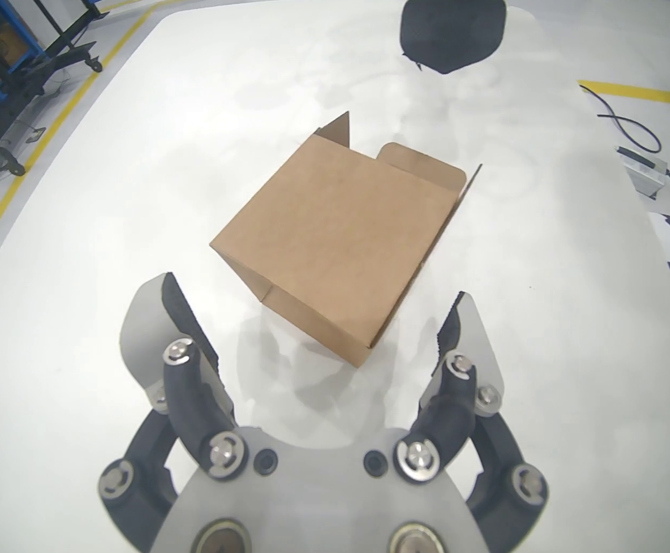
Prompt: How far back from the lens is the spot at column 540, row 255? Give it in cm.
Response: 19.2 cm

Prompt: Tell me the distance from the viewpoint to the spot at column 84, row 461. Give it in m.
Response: 0.138 m

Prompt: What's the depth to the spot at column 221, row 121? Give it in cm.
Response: 26.5 cm

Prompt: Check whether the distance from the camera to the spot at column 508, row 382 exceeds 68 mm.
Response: yes

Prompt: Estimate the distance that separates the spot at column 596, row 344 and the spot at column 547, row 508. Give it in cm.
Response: 10.5 cm

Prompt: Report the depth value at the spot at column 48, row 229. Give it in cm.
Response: 21.7 cm

